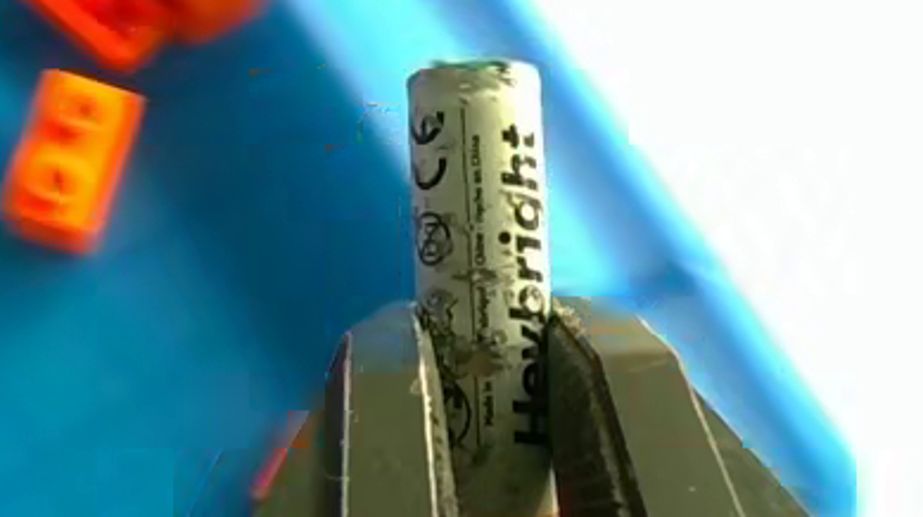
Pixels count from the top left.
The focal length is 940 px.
If the left and right halves of the photo were swapped, would the orange brick @ (77, 141) end up in the left half?
no
Suppose both were swapped for identical balls at the same spots. Which ball would appear tinier, the orange brick @ (77, 141) or the silver-grey battery @ (473, 110)?
the orange brick
Suppose the camera were aimed squarely at the silver-grey battery @ (473, 110). Which way, left or right, should it pan to center the orange brick @ (77, 141)?
left
